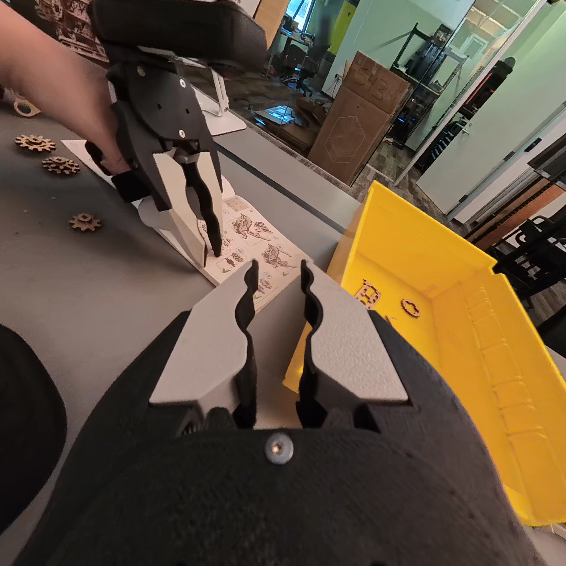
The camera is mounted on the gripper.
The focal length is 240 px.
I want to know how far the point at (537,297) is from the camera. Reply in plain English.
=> Close to 9.7 ft.
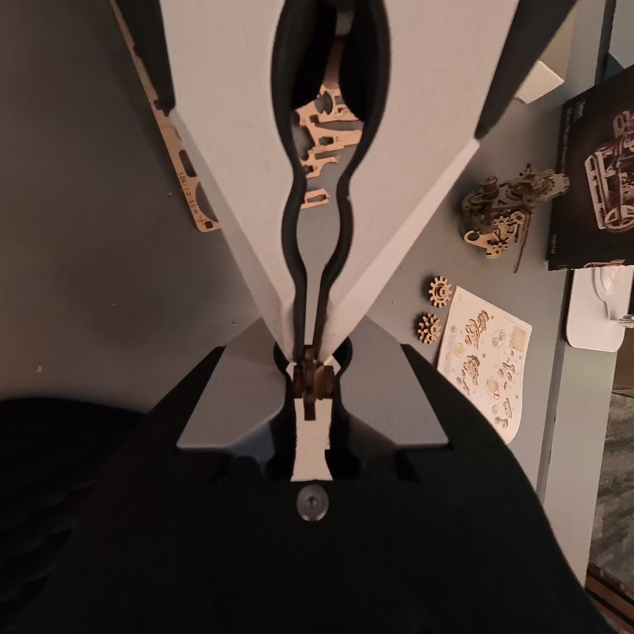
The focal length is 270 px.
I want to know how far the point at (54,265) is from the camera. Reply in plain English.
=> Close to 0.5 ft.
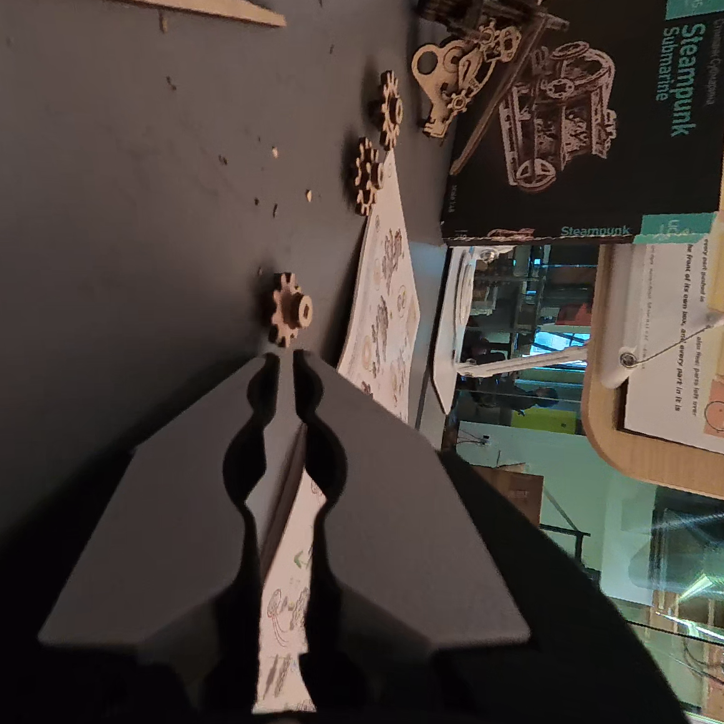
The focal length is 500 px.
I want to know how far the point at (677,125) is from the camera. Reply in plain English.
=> Close to 1.3 ft.
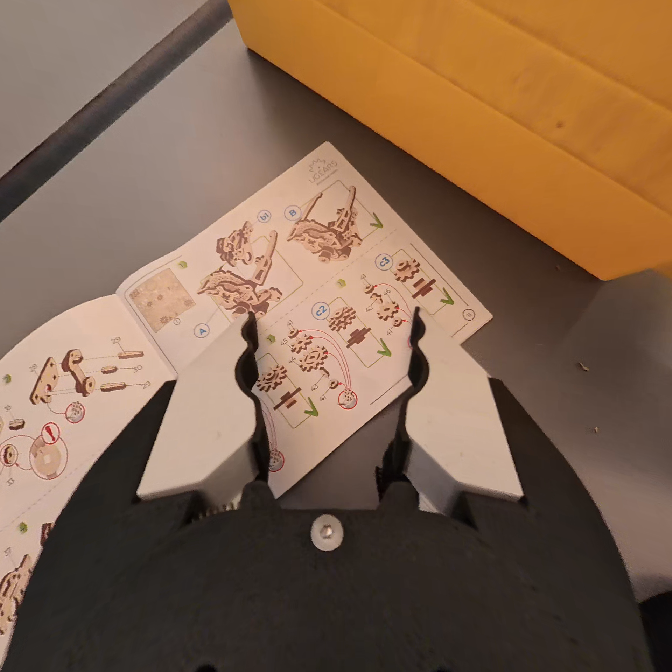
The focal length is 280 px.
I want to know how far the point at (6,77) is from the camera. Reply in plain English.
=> Close to 0.6 ft.
